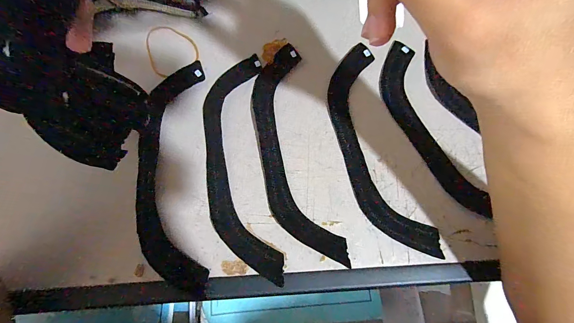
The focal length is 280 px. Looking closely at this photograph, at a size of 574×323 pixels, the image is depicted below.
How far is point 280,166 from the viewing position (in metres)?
0.276

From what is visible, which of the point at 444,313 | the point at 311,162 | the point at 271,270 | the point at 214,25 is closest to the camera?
the point at 271,270

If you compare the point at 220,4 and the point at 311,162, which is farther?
the point at 220,4

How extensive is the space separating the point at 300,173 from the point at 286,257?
0.079m

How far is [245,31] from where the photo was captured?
0.311 meters

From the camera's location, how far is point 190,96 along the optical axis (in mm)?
287

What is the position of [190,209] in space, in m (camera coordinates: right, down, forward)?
(-0.090, 0.045, 0.261)

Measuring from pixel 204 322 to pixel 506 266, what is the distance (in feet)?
0.977

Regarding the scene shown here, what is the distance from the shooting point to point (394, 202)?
0.273 metres

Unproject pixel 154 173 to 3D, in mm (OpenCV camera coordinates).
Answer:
(-126, 11, 266)

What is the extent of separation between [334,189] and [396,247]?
0.256ft

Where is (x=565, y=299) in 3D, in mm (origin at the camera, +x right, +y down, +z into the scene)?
(198, 98, 199)

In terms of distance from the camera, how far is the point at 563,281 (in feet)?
0.637

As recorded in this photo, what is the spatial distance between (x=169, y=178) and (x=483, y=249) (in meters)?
0.300

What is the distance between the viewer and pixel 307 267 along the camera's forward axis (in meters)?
0.255

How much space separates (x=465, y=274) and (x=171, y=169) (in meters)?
0.291

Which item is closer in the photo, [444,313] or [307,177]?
[307,177]

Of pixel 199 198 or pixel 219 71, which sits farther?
pixel 219 71

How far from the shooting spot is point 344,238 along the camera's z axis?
0.263 metres

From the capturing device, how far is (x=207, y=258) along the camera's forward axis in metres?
0.252

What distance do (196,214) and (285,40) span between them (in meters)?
0.205

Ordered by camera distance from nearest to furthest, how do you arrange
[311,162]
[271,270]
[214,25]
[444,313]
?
[271,270], [311,162], [214,25], [444,313]

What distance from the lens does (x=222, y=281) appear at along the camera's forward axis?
0.248 m
